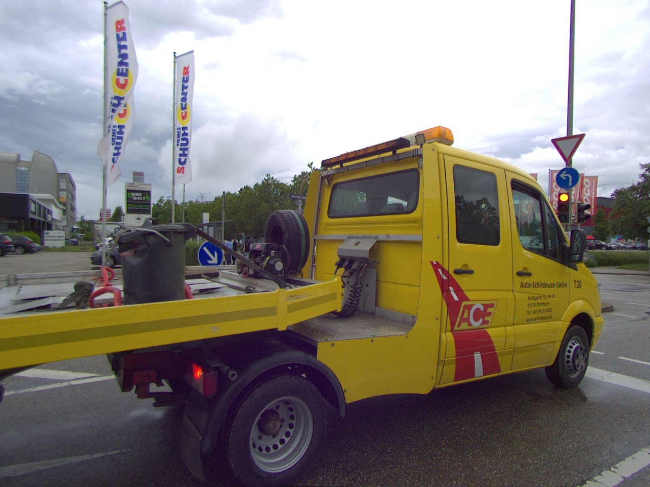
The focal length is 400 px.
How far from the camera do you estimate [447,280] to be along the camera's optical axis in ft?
10.6

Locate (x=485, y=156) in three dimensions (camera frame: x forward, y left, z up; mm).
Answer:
(3736, -1470, 766)

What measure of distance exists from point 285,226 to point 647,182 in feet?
150

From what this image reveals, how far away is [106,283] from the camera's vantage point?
244cm

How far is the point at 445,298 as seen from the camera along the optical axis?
3200 mm

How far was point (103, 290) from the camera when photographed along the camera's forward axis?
2434 millimetres

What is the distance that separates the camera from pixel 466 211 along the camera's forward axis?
3363 mm

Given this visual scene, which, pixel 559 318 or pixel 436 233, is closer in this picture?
pixel 436 233

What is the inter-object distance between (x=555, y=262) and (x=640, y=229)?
42.5 metres

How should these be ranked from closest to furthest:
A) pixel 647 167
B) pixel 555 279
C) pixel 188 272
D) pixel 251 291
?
pixel 251 291 < pixel 188 272 < pixel 555 279 < pixel 647 167

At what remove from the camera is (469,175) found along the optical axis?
3405 millimetres

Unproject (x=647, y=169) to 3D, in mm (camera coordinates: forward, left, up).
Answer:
(38804, -30421, 6715)

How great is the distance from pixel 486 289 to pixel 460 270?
16.9 inches

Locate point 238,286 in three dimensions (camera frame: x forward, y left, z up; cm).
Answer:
(282, 62, -30)

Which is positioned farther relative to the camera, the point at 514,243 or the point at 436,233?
the point at 514,243

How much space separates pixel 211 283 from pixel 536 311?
10.3 feet

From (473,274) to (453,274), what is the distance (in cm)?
30

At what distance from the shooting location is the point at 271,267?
3595mm

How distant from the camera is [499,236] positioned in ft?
12.1

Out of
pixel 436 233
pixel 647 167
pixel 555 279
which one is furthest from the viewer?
pixel 647 167

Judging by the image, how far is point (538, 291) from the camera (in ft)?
13.1

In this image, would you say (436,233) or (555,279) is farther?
(555,279)

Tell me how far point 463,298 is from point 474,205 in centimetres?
82
